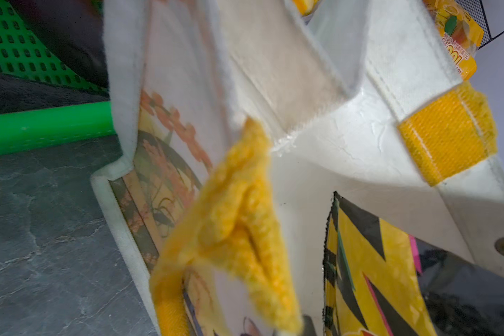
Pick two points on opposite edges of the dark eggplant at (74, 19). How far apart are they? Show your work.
True span ≈ 4.7 cm
Endpoints: (44, 44), (92, 5)
Span in pixels = √((92 - 44)² + (44 - 5)²) = 62 px
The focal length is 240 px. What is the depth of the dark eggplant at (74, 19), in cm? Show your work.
Depth = focal length · true span / span in pixels = 240 · 4.7 / 62 = 18.2 cm
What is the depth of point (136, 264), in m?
0.214
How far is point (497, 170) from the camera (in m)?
0.129
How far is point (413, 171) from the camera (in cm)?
14.2
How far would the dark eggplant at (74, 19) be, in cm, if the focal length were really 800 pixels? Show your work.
Depth = focal length · true span / span in pixels = 800 · 4.7 / 62 = 60.6 cm
